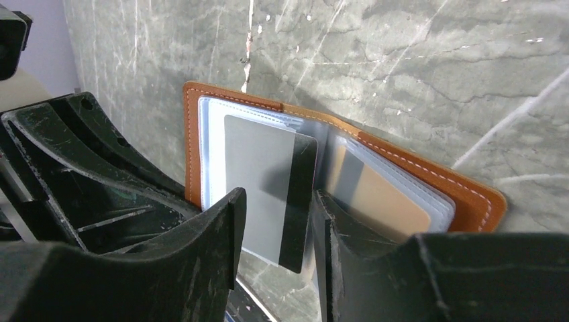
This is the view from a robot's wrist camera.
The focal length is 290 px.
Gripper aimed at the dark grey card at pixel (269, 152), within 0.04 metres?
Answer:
yes
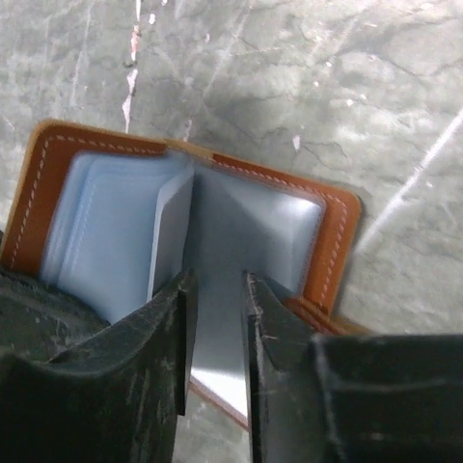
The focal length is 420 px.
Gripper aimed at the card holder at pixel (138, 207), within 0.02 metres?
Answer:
no
